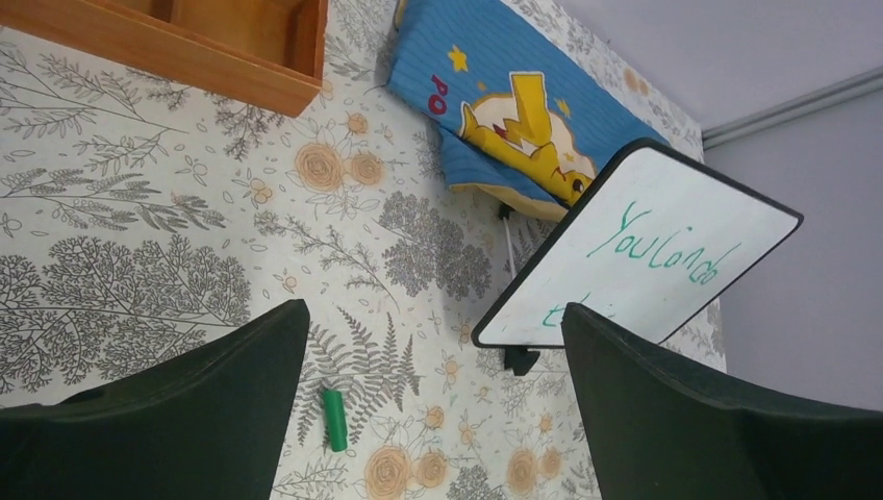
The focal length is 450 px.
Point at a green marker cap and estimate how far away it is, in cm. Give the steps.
Position in the image: (332, 396)
Edge pixels: (331, 390), (339, 451)
Span in the image = √((339 - 331)² + (451 - 390)²) = 62 px
True span ≈ 4.1 cm
Depth = focal length × true span / span in the image = 450 × 4.1 / 62 = 29.8 cm
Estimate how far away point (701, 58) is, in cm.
70.2
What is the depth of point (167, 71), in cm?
28.3
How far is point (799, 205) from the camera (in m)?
0.756
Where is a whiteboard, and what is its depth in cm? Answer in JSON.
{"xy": [666, 229], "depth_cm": 35.4}
